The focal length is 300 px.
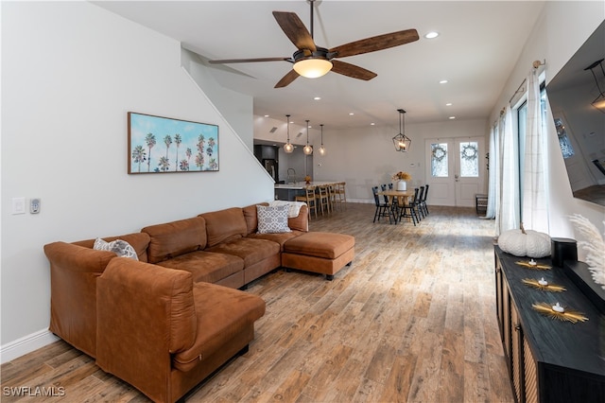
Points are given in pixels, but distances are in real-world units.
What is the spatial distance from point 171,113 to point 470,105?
720cm

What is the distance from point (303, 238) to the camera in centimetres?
406

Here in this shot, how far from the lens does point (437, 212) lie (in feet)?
29.8

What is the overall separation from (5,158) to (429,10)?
3.89 meters

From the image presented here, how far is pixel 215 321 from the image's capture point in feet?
6.45

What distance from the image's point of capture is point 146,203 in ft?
11.0

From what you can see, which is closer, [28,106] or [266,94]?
[28,106]

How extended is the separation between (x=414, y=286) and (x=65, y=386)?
3.29 metres

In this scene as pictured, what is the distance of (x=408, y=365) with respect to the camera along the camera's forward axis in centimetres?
215

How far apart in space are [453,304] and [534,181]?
59.2 inches

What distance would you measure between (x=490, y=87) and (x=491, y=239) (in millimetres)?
2961

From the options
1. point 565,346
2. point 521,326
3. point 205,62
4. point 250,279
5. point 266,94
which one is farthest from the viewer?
point 266,94

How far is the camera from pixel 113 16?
2.97m

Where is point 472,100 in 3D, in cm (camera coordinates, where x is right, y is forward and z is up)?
(397, 709, 235)

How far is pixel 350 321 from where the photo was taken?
279 cm

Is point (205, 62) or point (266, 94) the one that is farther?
point (266, 94)

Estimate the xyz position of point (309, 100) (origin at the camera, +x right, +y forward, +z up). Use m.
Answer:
(0.16, 6.89, 2.29)

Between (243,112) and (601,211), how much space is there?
565cm

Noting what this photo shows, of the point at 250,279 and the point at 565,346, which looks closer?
the point at 565,346

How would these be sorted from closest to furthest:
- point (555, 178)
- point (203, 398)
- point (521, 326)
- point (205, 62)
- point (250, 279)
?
point (521, 326), point (203, 398), point (555, 178), point (250, 279), point (205, 62)

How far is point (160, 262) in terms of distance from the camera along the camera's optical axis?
3.11 meters

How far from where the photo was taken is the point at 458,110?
827 cm

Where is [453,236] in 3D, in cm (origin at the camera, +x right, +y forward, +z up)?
(301, 607, -69)
